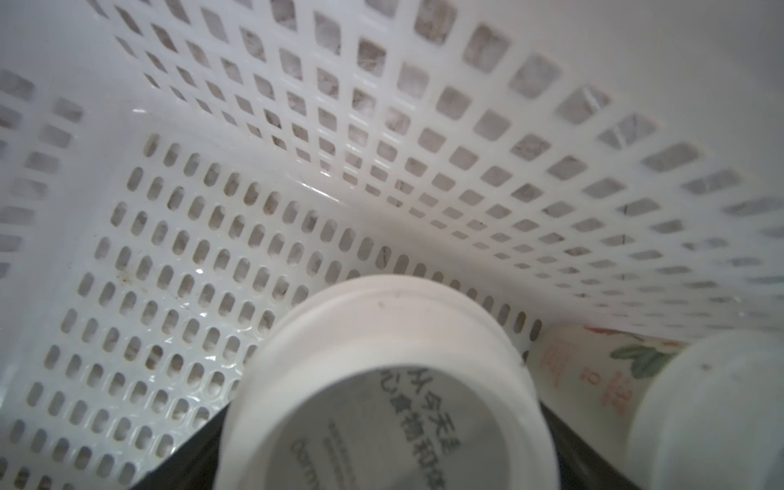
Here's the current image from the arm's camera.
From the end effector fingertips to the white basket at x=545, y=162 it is 8 cm.
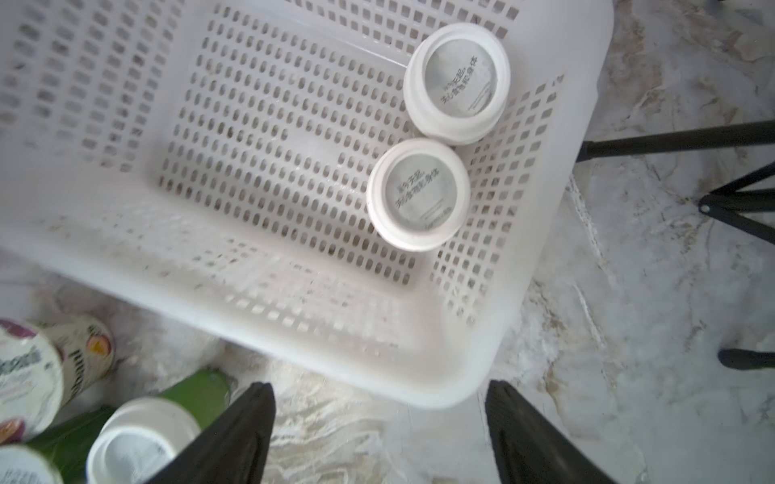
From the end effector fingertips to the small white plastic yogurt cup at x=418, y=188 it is 12 cm.
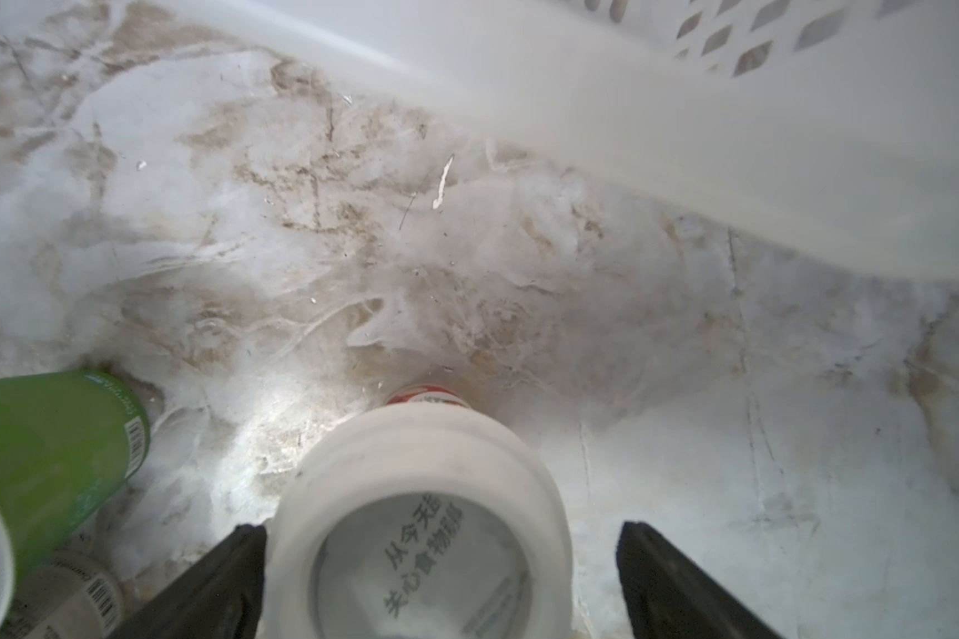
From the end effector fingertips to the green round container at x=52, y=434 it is 12 cm.
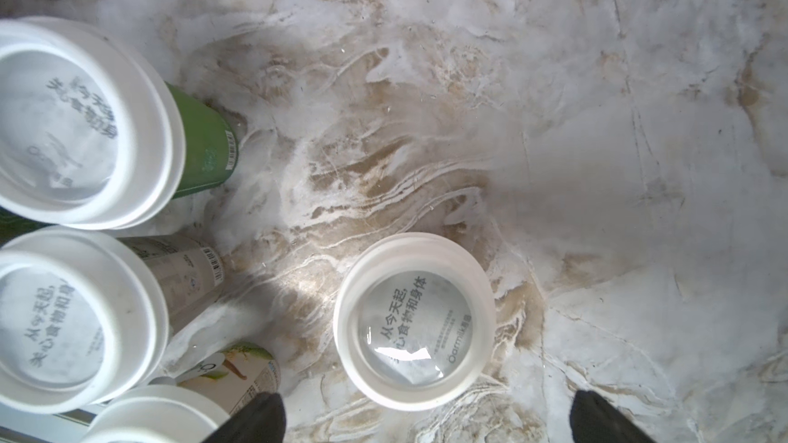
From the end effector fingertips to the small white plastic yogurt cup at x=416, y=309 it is 4 cm.
